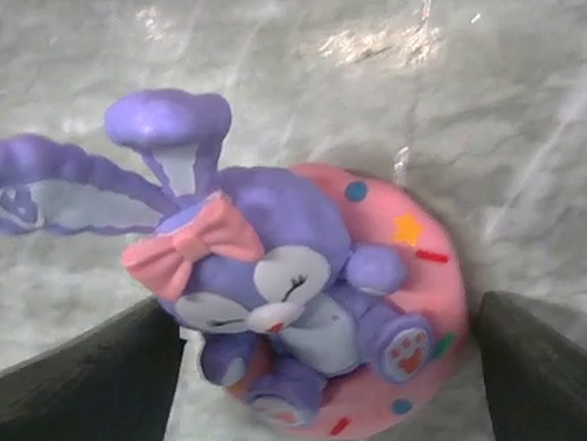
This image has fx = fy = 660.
* **the spot at pixel (378, 14) depth from viewpoint (cm):** 15
* **depth order the spot at pixel (466, 183) vs the spot at pixel (388, 307) - farther:** spot at pixel (466, 183)
* **the spot at pixel (97, 398) depth (cm):** 11
* **the spot at pixel (280, 348) camera depth (cm):** 13
* **nearer item, the spot at pixel (226, 416) vs the spot at pixel (138, 270):** spot at pixel (138, 270)
